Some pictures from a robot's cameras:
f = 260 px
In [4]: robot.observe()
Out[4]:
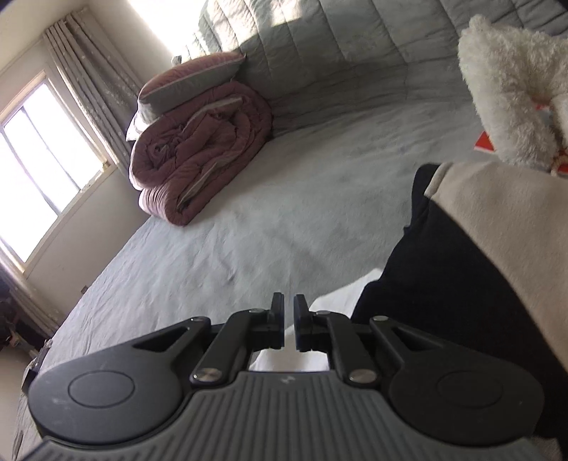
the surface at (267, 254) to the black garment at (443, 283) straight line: 27.5 cm
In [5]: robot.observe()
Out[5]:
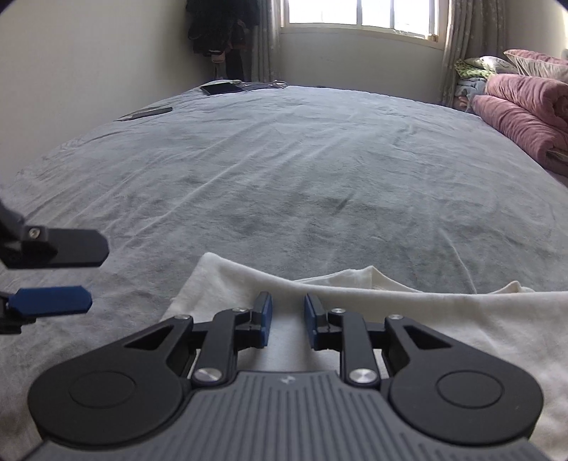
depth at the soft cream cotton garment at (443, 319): 12.9 cm
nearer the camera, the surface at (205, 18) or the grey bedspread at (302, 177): The grey bedspread at (302, 177)
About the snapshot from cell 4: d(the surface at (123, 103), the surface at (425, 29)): 235.5 cm
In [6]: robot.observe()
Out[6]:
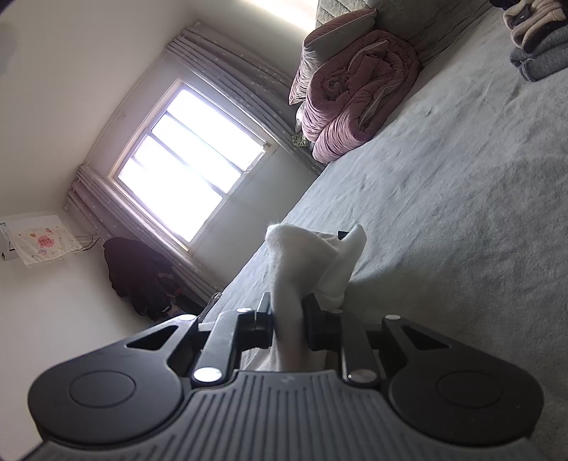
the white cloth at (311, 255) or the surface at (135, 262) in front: The white cloth at (311, 255)
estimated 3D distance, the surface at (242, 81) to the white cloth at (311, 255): 264.2 cm
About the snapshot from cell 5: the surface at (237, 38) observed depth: 176.7 cm
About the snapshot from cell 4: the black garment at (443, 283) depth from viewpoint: 12.3 cm
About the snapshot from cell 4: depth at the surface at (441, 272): 12.9 cm
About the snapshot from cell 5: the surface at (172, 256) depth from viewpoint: 20.9 cm
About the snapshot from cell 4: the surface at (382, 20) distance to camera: 38.3 cm
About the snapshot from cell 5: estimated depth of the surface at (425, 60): 162.6 cm
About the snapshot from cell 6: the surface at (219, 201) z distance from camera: 269.9 cm
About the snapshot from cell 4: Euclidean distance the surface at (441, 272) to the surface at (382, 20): 54.4 cm
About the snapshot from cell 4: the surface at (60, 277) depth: 172.1 cm
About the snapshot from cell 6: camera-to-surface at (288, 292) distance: 11.6 cm
